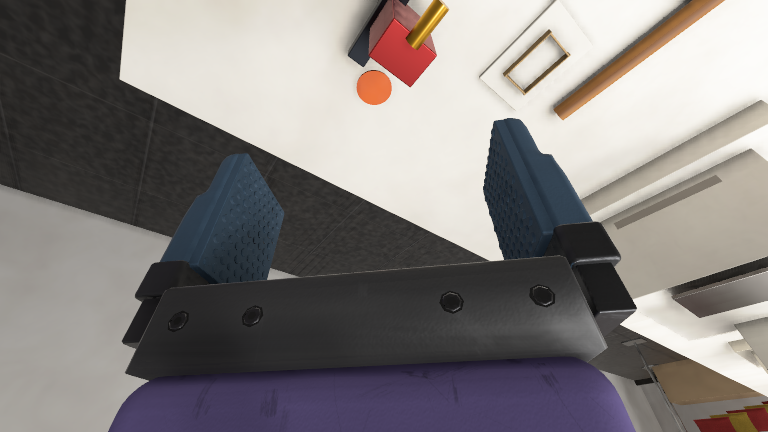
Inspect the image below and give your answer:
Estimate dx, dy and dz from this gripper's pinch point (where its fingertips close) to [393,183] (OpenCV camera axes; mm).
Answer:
(30, -68, 673)

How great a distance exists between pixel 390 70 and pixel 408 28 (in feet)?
0.19

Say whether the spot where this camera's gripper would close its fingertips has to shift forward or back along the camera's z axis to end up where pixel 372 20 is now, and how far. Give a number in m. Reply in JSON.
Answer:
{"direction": "forward", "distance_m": 0.360}

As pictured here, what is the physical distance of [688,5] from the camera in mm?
487

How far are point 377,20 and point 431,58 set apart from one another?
0.389ft

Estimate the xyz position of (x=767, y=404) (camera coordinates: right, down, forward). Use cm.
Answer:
(571.8, 281.0, 450.9)

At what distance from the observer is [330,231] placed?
226.4 centimetres

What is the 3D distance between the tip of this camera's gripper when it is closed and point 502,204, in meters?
0.05

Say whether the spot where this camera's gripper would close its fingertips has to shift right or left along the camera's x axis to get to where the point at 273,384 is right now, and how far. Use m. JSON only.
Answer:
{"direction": "left", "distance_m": 0.016}

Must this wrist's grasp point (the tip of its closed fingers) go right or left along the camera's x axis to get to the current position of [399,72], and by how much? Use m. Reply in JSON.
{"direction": "right", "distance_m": 0.028}

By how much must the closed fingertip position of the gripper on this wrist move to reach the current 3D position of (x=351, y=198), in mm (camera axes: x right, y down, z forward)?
(-210, -97, 1862)

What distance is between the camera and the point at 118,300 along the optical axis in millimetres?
1919

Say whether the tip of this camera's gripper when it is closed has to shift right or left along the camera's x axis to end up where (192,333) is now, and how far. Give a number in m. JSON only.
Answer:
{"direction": "left", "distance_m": 0.037}

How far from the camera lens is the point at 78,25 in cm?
121.0

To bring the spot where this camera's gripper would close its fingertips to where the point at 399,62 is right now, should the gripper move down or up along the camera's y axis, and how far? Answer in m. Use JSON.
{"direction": "up", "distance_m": 0.205}

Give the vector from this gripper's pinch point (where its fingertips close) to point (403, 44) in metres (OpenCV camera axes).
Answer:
(0.032, -0.220, 0.291)

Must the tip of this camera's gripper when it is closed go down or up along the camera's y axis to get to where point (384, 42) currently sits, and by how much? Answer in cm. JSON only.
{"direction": "up", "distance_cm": 22.2}

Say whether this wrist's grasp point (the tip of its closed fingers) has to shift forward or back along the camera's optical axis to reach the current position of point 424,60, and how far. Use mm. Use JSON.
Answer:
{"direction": "forward", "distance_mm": 308}

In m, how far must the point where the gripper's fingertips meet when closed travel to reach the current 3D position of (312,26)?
0.51

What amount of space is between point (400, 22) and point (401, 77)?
7.2 cm
